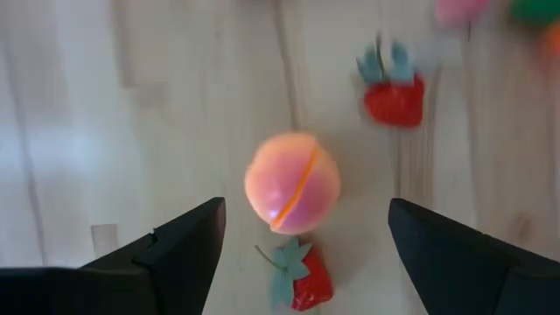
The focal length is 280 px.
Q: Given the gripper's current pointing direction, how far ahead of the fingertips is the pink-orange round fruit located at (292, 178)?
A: 33 mm.
